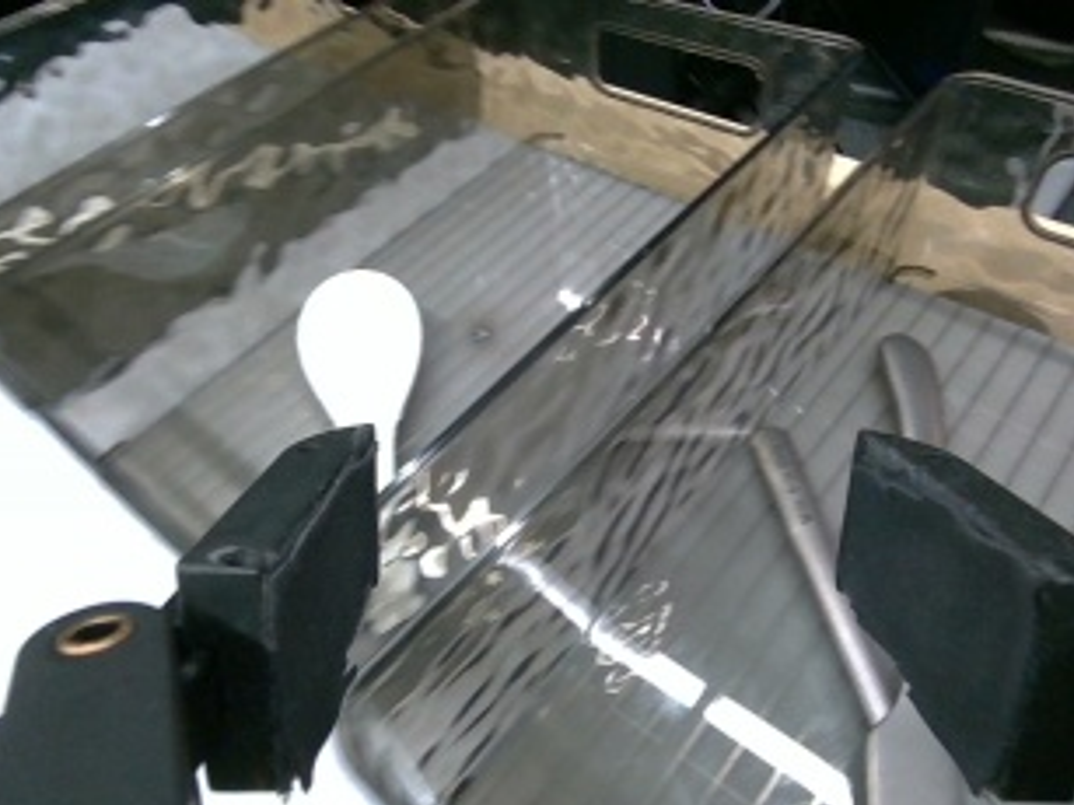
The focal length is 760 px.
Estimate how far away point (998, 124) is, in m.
0.241
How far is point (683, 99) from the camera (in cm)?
32.0
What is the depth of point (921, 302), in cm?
27.9
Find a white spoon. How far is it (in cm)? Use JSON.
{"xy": [362, 320], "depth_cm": 27.4}
